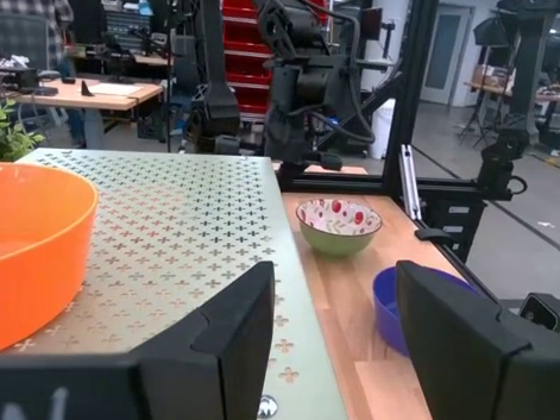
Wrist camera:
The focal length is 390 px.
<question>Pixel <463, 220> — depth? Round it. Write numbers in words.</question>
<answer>Eighty-one centimetres.</answer>
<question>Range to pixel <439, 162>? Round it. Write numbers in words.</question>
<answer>Three hundred thirty-two centimetres.</answer>
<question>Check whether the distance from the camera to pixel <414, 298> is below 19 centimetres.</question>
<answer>Yes.</answer>
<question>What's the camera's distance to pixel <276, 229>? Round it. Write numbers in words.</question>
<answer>Twenty-six centimetres.</answer>
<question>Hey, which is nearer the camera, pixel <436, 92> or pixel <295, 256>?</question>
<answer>Pixel <295, 256>.</answer>
